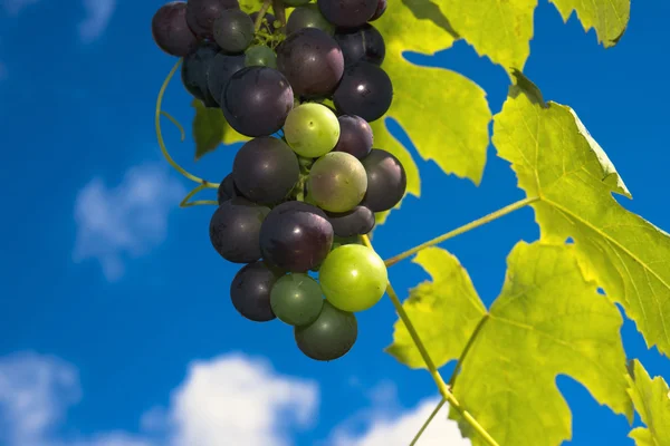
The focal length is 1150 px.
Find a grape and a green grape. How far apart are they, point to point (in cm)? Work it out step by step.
Grape: at (257, 100), depth ≈ 26.3 cm
Green grape: at (353, 278), depth ≈ 26.1 cm
Difference in the image plane ≈ 4.6 cm
Depth difference = 26.3 − 26.1 = 0.2 cm
Straight-line distance = √(difference in the image plane² + depth difference²) = √(4.6² + 0.2²) = 4.6 cm
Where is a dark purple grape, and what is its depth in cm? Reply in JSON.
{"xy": [296, 236], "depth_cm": 25.6}
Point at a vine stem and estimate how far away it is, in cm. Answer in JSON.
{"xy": [463, 229], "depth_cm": 32.3}
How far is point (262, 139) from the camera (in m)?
0.27
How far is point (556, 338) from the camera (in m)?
0.36
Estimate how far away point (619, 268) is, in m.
0.33
